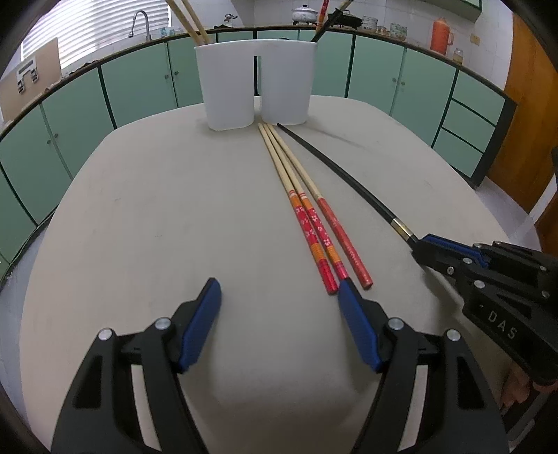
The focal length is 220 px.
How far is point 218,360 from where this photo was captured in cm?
9.4

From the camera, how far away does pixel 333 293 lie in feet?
0.394

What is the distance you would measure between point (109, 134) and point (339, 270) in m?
0.478

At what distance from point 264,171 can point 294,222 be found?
6.8cm

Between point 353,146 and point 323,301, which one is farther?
point 353,146

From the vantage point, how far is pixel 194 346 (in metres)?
0.069

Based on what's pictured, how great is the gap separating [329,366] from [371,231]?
4.01 inches

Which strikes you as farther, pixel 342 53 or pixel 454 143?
pixel 342 53

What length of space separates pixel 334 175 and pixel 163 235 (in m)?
0.161

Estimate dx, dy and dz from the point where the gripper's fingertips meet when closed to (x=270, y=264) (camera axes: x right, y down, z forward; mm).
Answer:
(-6, -13, 4)

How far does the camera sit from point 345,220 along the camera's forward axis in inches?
6.26

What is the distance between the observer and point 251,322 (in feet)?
0.360

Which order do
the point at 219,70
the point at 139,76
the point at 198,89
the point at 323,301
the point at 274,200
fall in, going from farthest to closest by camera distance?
the point at 198,89
the point at 139,76
the point at 219,70
the point at 274,200
the point at 323,301

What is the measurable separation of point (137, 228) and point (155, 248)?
0.033m

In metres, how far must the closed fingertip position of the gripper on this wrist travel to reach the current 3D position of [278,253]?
0.021

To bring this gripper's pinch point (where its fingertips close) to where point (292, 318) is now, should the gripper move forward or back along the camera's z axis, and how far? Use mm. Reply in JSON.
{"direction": "back", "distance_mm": 19}

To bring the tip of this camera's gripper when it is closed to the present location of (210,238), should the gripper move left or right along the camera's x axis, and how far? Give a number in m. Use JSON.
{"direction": "left", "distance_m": 0.049}

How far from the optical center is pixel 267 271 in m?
0.131

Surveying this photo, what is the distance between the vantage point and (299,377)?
90mm

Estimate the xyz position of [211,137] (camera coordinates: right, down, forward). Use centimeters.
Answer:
(-8.9, -11.8, 24.9)

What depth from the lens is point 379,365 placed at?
5.7 cm

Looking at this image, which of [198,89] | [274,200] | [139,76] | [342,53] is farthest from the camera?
[198,89]

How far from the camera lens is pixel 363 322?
77mm

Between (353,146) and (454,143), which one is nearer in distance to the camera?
(353,146)

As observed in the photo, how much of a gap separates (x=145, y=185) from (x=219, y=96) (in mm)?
139

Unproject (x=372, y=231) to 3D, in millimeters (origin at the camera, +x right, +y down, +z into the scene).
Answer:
(70, 2, 152)

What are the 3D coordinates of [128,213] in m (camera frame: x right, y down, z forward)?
(-0.141, -0.014, 0.162)
